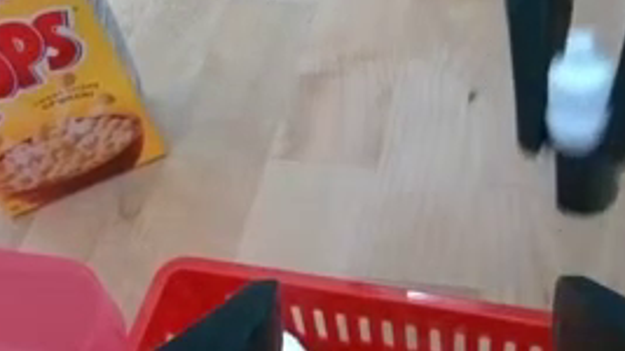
1. To centre the red basket located at x=408, y=340 by trimming the frame, which side should I trim, right or left?
Left
2. If you stood in front of the camera looking at it, would the white cap located at x=579, y=83 be on your right?
No
